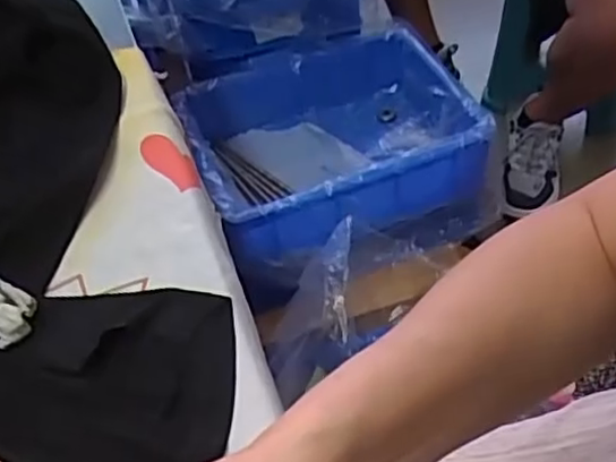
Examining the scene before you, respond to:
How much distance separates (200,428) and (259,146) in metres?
1.009

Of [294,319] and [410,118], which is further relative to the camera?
[410,118]

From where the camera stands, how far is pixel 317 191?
1018 mm

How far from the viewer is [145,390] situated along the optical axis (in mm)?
316

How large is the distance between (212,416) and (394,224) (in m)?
0.798

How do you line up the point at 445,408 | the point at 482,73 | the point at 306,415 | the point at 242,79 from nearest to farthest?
the point at 306,415 < the point at 445,408 < the point at 242,79 < the point at 482,73

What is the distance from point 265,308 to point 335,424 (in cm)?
90.0

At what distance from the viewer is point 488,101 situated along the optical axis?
5.003 feet

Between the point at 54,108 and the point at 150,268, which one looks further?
the point at 54,108

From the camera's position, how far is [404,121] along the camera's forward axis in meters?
1.246

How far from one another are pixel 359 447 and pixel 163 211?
0.641 feet

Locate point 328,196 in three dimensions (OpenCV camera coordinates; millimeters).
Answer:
(29, -47, 1031)

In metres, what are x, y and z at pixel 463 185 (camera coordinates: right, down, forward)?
(0.227, -0.067, 1.097)

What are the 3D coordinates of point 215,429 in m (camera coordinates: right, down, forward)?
(-0.037, 0.080, 0.305)

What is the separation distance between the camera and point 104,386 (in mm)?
320

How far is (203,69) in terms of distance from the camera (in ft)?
4.089

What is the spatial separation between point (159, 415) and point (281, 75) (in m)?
0.977

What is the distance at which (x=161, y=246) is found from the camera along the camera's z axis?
1.231 ft

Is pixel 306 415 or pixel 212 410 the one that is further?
pixel 212 410

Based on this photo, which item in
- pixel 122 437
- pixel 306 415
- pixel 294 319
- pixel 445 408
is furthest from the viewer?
pixel 294 319

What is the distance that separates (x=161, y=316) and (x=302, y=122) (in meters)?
0.947

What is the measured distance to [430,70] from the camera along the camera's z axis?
1.168 m

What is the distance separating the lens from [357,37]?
122.9cm
